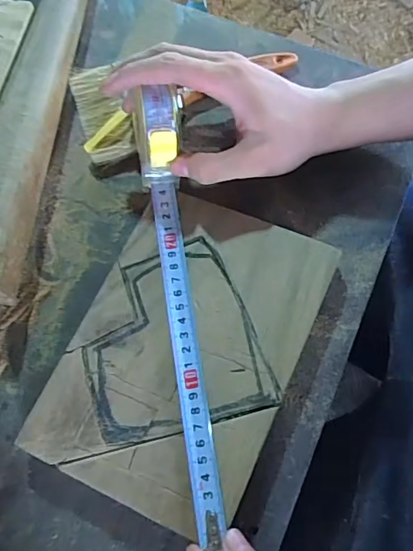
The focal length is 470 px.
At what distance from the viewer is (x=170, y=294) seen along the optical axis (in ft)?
1.076

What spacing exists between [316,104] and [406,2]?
55.90 inches

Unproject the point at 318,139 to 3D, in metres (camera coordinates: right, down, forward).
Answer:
(0.081, -0.098, 0.342)

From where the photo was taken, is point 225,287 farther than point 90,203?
No

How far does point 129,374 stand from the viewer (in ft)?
1.022

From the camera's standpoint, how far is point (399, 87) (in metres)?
0.329

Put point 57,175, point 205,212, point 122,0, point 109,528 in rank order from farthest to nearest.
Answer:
point 122,0 → point 57,175 → point 205,212 → point 109,528

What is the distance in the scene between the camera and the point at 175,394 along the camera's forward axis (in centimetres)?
30.7

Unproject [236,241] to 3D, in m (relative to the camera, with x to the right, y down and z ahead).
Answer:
(0.022, -0.025, 0.340)

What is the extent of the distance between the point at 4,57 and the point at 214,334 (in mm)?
283

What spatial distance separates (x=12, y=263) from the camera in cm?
33.4

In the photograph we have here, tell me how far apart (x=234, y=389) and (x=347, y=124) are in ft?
0.668

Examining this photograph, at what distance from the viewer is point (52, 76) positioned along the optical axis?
38.2cm

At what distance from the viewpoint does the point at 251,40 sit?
0.420m

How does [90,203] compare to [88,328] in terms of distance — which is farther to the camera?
[90,203]

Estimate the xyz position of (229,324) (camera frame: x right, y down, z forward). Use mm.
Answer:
(16, 33, 318)

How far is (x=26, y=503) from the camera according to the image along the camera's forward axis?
0.310 meters

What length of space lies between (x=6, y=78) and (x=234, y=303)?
0.256m

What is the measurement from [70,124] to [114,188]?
0.071 metres

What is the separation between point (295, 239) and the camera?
0.339 m

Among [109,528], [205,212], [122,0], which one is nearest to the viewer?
[109,528]

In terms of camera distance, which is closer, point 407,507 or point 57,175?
point 407,507

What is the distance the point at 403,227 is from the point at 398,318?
0.253 ft
